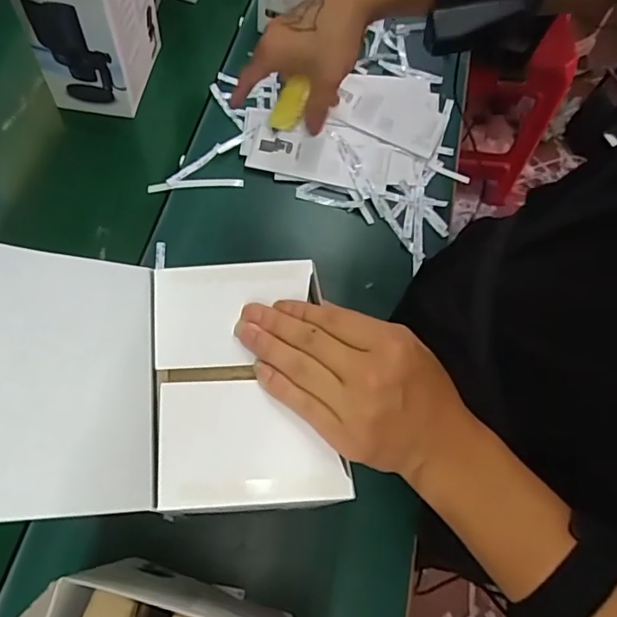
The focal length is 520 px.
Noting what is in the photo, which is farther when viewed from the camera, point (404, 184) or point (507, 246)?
point (404, 184)

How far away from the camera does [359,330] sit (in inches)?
12.74

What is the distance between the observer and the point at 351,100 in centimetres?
69.9

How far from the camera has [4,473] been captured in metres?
0.26

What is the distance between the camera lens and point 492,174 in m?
1.48

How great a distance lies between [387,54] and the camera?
75.2cm

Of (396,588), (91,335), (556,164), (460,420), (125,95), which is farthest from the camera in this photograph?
(556,164)

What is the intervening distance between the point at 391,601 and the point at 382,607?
0.01m

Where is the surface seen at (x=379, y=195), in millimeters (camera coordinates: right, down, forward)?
(87, -147, 663)

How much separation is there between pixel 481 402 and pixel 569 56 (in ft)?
3.48

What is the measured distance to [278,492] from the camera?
316mm

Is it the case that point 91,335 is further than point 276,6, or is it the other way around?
point 276,6

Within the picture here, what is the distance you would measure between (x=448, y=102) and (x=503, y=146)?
98.5cm

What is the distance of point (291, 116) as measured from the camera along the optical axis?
1.474 feet

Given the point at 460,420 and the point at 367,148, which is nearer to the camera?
the point at 460,420

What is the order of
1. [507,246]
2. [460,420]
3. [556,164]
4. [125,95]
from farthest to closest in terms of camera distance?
[556,164] → [125,95] → [507,246] → [460,420]

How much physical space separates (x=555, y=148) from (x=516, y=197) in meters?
0.23

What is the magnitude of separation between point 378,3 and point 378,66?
1.305ft

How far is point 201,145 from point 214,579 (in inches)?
19.47

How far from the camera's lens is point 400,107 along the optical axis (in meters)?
0.71

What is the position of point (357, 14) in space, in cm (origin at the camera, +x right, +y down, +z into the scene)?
(3.8, -23.1, 38.6)

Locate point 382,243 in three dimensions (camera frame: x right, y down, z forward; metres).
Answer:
(0.088, -0.087, 0.660)

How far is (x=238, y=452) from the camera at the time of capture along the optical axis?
1.056 ft
